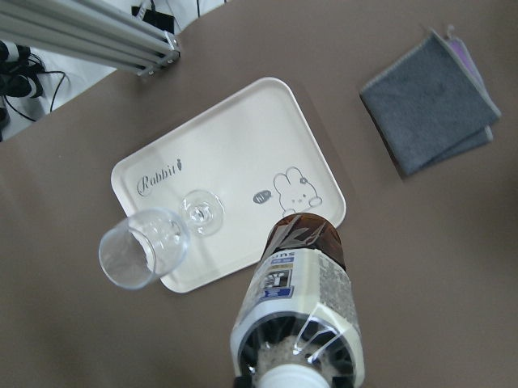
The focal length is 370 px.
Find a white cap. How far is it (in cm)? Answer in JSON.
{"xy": [288, 375], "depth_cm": 15.1}
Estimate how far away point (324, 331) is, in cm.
16.4
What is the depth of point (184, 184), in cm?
55.6
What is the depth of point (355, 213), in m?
0.509
